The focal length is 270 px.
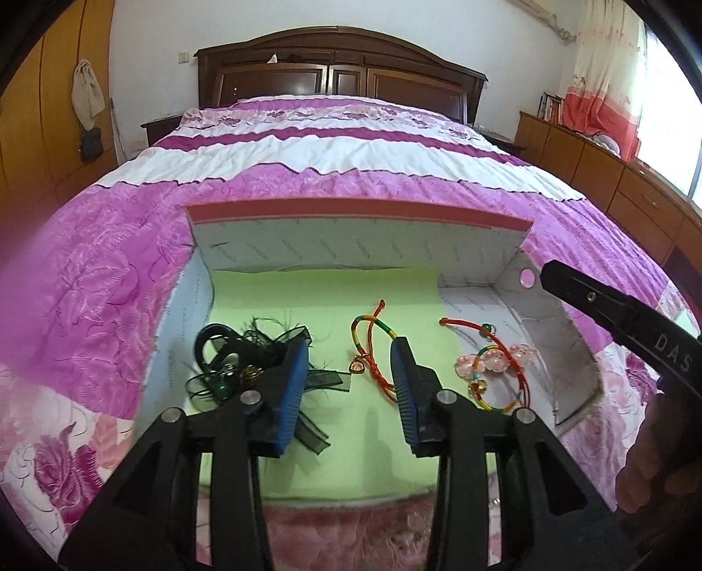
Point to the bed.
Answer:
(110, 272)

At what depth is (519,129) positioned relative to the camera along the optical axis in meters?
1.660

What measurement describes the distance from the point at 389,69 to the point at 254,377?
6.393 feet

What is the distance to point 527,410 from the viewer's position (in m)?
0.062

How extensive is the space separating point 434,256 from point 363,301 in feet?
0.226

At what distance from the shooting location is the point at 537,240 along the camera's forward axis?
32.3 centimetres

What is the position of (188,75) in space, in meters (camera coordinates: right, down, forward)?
(-1.097, -1.423, 1.217)

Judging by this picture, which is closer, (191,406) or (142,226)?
(191,406)

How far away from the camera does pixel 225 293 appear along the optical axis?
202 mm

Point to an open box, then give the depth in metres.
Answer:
(360, 246), 0.198 metres

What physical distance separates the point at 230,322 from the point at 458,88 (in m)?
2.066

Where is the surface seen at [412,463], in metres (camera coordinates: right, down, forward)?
(0.038, 0.105, 0.125)

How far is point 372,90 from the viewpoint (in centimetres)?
140.9

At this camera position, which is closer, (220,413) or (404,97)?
(220,413)

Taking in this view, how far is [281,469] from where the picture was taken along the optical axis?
117 millimetres

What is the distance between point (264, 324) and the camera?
193mm

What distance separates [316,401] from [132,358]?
0.142m

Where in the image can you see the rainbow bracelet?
[373, 347]

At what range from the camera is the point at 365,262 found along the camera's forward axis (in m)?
0.211

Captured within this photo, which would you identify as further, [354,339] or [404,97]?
[404,97]
